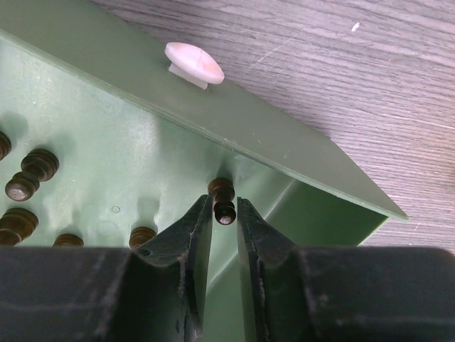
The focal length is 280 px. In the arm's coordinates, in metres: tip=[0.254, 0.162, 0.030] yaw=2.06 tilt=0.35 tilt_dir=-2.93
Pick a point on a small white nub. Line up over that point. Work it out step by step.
Small white nub: at (193, 64)
Where the gripper would land: (223, 204)
Gap right in the image ≈ -0.012 m
Gap up in the image ≈ 0.075 m
Image right, in the arm's axes = (cos(yaw), sin(yaw)) = (cos(2.06), sin(2.06)) = (-0.470, 0.883)
Image up, in the arm's axes = (-sin(yaw), cos(yaw)) = (-0.883, -0.470)
Move = gap right × image right + gap up × image up = -0.012 × (-0.470, 0.883) + 0.075 × (-0.883, -0.470) = (-0.061, -0.046) m
New position = tip + move = (0.254, 0.162) + (-0.061, -0.046) = (0.193, 0.116) m
Length of the move = √((-0.061)² + (-0.046)²) = 0.076 m
Lined up already (within 0.02 m)? 0.076 ≥ 0.02, so no
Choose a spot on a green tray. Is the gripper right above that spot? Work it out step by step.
Green tray: at (139, 139)
Where the gripper would land: (223, 204)
Gap right in the image ≈ -0.042 m
Gap up in the image ≈ 0.032 m
Image right, in the arm's axes = (cos(yaw), sin(yaw)) = (cos(2.06), sin(2.06)) = (-0.470, 0.883)
Image up, in the arm's axes = (-sin(yaw), cos(yaw)) = (-0.883, -0.470)
Move = gap right × image right + gap up × image up = -0.042 × (-0.470, 0.883) + 0.032 × (-0.883, -0.470) = (-0.009, -0.052) m
New position = tip + move = (0.254, 0.162) + (-0.009, -0.052) = (0.245, 0.110) m
Length of the move = √((-0.009)² + (-0.052)²) = 0.053 m
Lined up (within 0.02 m)? 0.053 ≥ 0.02, so no
